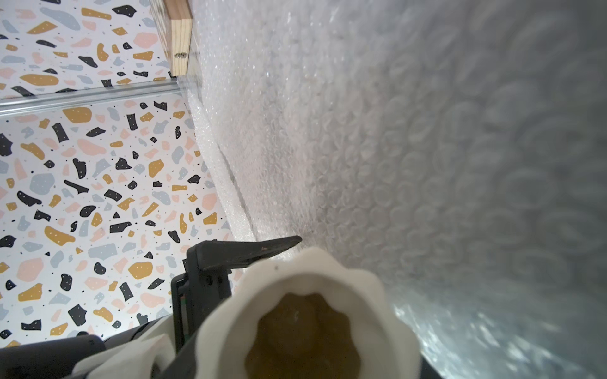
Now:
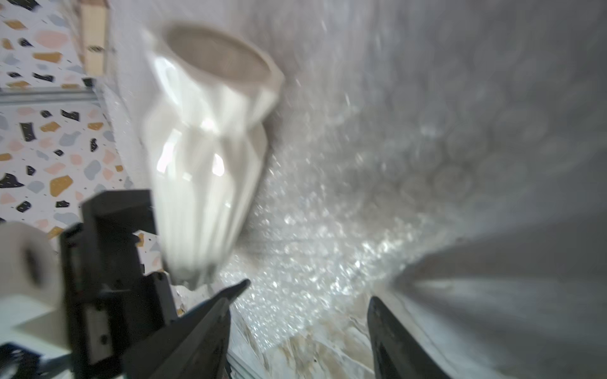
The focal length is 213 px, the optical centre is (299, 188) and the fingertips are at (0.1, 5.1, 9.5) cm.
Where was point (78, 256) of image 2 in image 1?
[185, 307]
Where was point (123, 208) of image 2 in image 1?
[220, 264]
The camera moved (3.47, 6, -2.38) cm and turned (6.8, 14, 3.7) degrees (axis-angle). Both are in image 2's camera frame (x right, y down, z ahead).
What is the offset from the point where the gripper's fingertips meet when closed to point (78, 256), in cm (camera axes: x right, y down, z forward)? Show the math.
In image 1: (185, 307)
Lens distortion: small
Without the rotation = (185, 307) rotated by (-6.8, -14, -3.7) degrees = (102, 383)
Parallax in y = 383 − 256 = 127 px
Pixels from centre = 383 − 188 = 195 px
Depth = (focal length × move down − pixels from centre × move ahead) / parallax = (213 × 6 − 195 × (-2.38)) / 127 = (1278 − (-464.1)) / 127 = 1742.1 / 127 = 13.7 cm
Right of the camera ≈ -14.3 cm
Down from the camera ≈ 4.1 cm
Offset = (right, down, depth) − fingertips = (-14.3, 4.1, 13.7) − (0.1, 5.1, 9.5) = (-14.4, -1.0, 4.2) cm
Between the fingers? no
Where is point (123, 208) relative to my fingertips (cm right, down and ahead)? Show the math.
In image 1: (220, 264)
Lens distortion: small
Without the rotation = (220, 264) rotated by (-6.8, -14, -3.7) degrees = (154, 315)
Parallax in y = 315 − 208 = 107 px
Pixels from centre = 315 − 188 = 127 px
Depth = (focal length × move down − pixels from centre × move ahead) / parallax = (213 × 6 − 127 × (-2.38)) / 107 = (1278 − (-302.26)) / 107 = 1580.26 / 107 = 14.8 cm
Right of the camera = (x − centre x) × depth / focal length = (123 − 299) × 14.8 / 213 = -12.2 cm
Down from the camera = (y − centre y) × depth / focal length = (208 − 188) × 14.8 / 213 = 1.4 cm
Offset = (right, down, depth) − fingertips = (-12.2, 1.4, 14.8) − (0.1, 5.1, 9.5) = (-12.3, -3.7, 5.3) cm
Between the fingers? no
